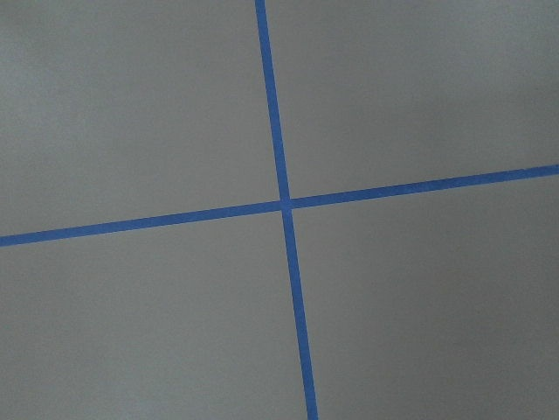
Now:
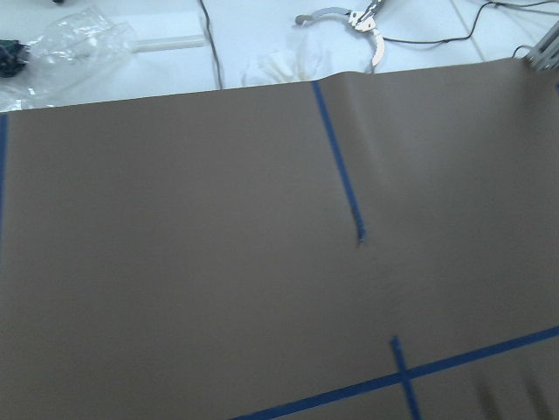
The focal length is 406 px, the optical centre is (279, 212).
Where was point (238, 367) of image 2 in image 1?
[507, 125]
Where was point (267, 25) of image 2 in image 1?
out of view
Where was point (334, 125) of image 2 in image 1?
out of view
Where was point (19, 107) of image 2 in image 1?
out of view
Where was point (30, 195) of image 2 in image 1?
out of view
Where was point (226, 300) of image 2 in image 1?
[497, 57]
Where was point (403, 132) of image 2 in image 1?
out of view
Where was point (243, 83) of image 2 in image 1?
out of view
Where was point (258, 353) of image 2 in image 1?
[530, 115]
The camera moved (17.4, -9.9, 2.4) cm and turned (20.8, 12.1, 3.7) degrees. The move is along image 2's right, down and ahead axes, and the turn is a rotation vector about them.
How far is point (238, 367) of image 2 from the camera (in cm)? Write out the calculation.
Same point in image 1: (507, 125)
Lens distortion: small
Corrected for the turn = (507, 125) rotated by (-20.8, -12.1, -3.7) degrees = (401, 265)
Disparity in x = 401 - 238 = 163 px
Pixels from centre = 401 - 279 = 122 px
Depth = (focal length * move right - pixels from centre * move ahead) / disparity = (406 * 17.4 - 122 * 2.4) / 163 = (7064.4 - 292.8) / 163 = 6771.6 / 163 = 41.5 cm
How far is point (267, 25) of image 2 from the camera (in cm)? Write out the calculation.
Same point in image 1: out of view, so can't triangulate
Estimated depth: about 75.3 cm
